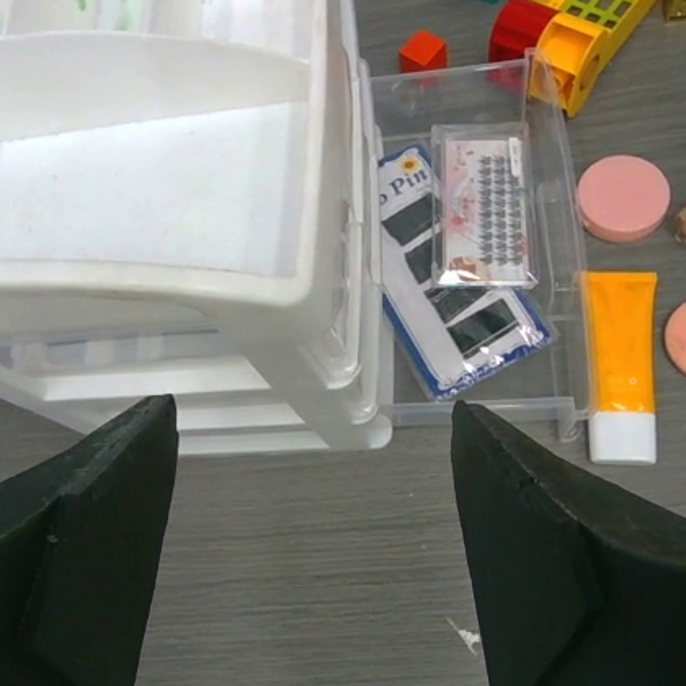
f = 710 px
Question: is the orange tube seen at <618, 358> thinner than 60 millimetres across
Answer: Yes.

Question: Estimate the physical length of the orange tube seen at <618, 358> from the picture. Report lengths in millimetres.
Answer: Approx. 116 millimetres.

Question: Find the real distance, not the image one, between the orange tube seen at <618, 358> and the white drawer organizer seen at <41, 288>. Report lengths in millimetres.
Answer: Approx. 319 millimetres.

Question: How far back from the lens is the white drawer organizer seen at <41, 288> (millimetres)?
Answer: Approx. 208 millimetres.

